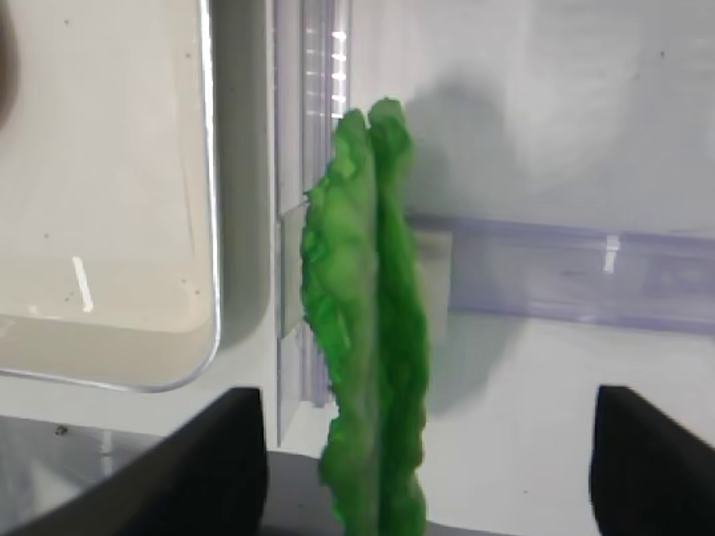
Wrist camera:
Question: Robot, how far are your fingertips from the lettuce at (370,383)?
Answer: 1.5 centimetres

